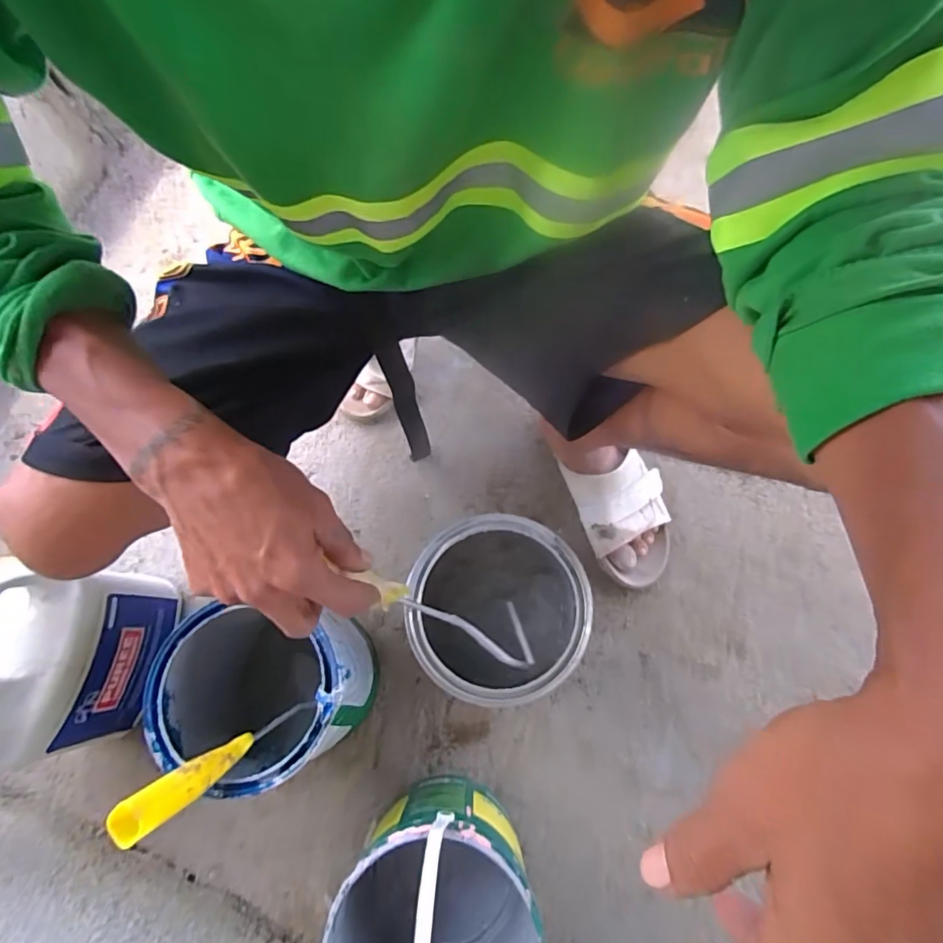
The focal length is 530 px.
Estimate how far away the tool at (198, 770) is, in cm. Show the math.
Edge pixels: (115, 846), (312, 701)
Actual size across the view ≈ 20.8 cm
Size in pixels = √((312 - 115)² + (846 - 701)²) = 245 px
Depth = focal length · actual size / size in pixels = 530 · 20.8 / 245 = 45.0 cm
